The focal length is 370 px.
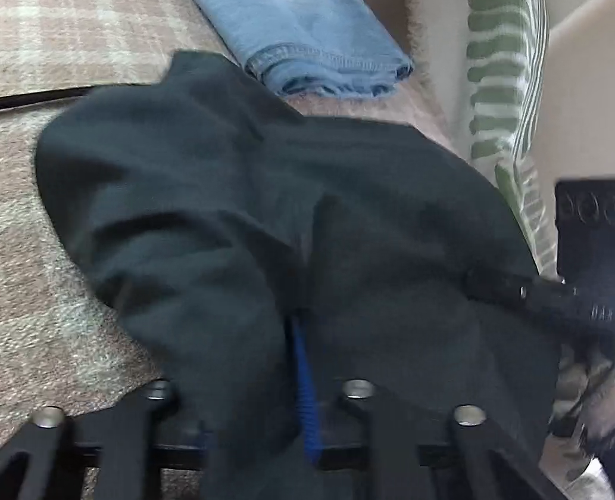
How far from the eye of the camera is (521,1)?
0.409 meters

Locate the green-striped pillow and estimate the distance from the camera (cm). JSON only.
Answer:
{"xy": [498, 26], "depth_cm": 44.1}

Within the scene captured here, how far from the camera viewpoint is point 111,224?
0.292 feet

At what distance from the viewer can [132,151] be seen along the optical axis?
10.0 cm

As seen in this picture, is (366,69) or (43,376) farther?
(366,69)

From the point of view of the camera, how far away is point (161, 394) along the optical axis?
7.9cm

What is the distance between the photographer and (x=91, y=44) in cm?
12.3

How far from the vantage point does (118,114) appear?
10.1cm

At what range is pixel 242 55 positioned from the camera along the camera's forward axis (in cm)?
17.8

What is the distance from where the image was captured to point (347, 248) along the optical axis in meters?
0.146

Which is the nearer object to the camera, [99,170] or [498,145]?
[99,170]

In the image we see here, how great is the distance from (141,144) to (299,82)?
11.6 cm

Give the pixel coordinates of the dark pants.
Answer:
[265, 210]

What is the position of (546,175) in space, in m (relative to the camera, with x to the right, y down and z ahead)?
(0.836, -0.232, 1.055)

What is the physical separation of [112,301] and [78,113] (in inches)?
2.37

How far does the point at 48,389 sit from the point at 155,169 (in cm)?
7.1

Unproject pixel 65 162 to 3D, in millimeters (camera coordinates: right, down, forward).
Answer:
(-69, -24, 87)

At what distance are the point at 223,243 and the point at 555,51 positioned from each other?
1347 mm

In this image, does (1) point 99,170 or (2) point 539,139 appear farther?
(2) point 539,139
